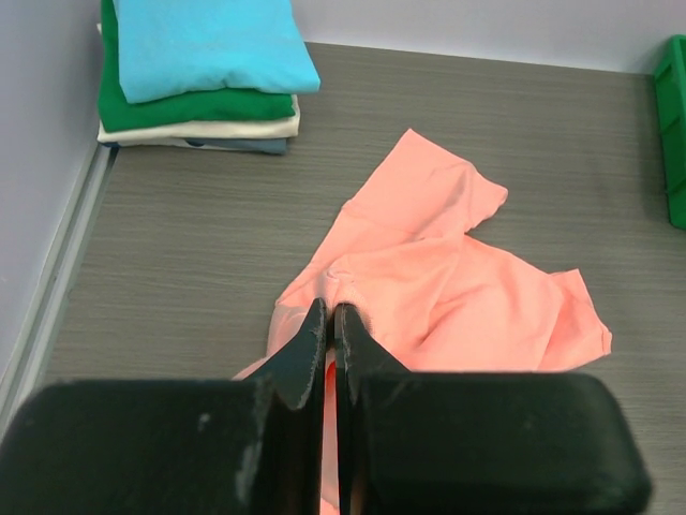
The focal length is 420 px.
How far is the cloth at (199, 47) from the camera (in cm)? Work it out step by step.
Actual span: about 20.6 cm
Edge pixels: (120, 51), (303, 43)
Span in pixels = sqrt((303 - 120)^2 + (51 - 43)^2) = 183 px
Depth = focal length * actual span / span in pixels = 420 * 20.6 / 183 = 47.3 cm
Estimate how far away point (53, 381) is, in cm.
40.7
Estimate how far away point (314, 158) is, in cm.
56.6
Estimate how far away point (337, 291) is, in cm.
15.2
